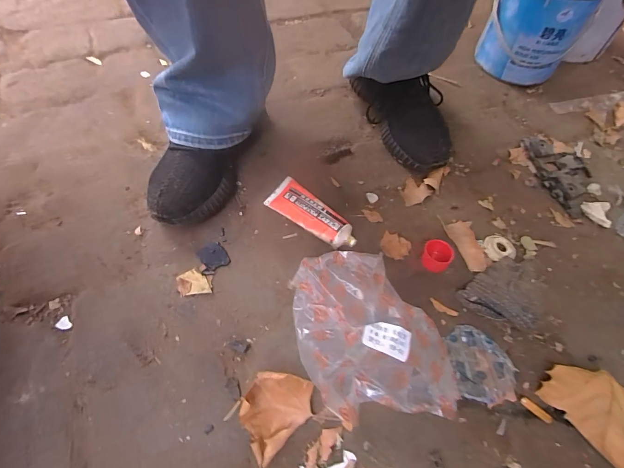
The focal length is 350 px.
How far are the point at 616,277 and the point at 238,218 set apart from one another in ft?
1.696

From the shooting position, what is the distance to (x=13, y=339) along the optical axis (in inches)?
15.32

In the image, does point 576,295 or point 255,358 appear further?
point 576,295

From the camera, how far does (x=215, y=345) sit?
392 mm

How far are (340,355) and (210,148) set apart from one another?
30.3cm

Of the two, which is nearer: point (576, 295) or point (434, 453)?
point (434, 453)

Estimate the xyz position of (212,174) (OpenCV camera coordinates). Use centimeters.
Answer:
(-13.2, -7.8, 46.2)

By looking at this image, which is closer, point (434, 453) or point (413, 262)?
point (434, 453)

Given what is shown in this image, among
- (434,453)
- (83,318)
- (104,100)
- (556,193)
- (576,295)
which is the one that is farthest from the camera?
(104,100)

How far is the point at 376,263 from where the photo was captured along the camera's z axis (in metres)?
0.422

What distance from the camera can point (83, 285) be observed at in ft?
1.398

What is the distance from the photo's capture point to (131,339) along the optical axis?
39.4 cm

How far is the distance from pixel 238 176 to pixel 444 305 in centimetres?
33.5

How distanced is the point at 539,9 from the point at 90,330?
2.602ft

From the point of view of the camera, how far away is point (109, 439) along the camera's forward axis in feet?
1.122

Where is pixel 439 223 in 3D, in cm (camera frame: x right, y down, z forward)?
(17.7, -1.5, 48.6)

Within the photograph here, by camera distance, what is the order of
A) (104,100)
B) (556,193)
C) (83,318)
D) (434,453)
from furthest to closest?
1. (104,100)
2. (556,193)
3. (83,318)
4. (434,453)

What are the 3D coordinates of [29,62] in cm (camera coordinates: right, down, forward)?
(-51.5, -31.2, 64.0)

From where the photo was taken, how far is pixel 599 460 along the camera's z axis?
346 millimetres

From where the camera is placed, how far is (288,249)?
0.464 m

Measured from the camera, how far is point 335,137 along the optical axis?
1.894ft

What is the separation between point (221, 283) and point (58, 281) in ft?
0.651

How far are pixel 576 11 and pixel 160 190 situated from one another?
681 millimetres
